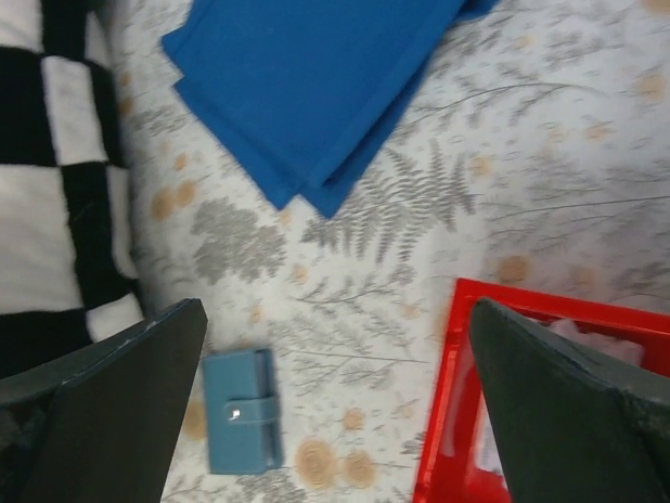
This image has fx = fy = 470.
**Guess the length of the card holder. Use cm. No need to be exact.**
10 cm

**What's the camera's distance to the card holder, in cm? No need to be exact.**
41 cm

